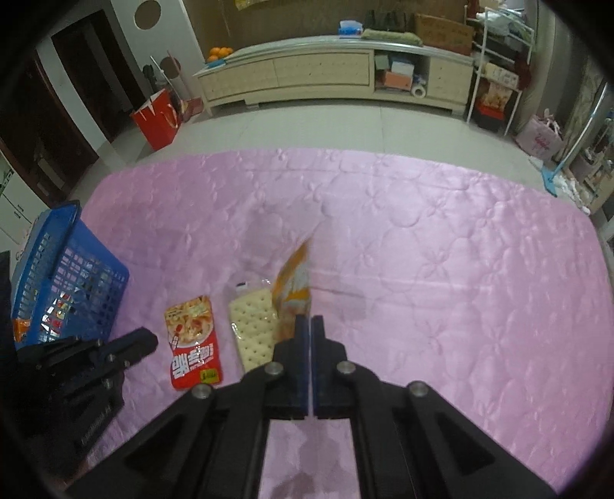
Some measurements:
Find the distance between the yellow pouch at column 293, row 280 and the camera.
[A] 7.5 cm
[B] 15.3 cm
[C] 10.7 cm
B

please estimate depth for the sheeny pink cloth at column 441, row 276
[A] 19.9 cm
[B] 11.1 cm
A

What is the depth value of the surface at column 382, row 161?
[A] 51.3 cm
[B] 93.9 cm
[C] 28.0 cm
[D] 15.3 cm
C

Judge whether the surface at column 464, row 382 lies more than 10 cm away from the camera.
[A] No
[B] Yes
B

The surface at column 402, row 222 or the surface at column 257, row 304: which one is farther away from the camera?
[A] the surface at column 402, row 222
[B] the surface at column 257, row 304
A

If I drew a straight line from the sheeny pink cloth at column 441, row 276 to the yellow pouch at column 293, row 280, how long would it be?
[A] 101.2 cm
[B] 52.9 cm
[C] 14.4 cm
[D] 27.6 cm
C

